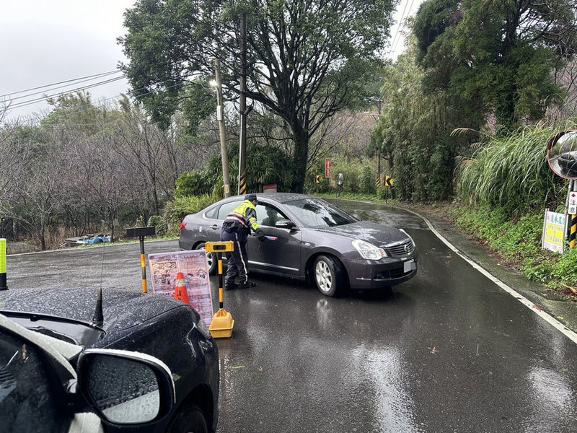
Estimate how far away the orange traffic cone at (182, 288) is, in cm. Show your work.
Opposite edges: (178, 272), (185, 303)
Real span ≈ 38.6 cm
Span in the image = √((185 − 178)² + (303 − 272)²) = 32 px
Focal length ≈ 390 px
Depth = focal length × real span / span in the image = 390 × 38.6 / 32 = 470.4 cm
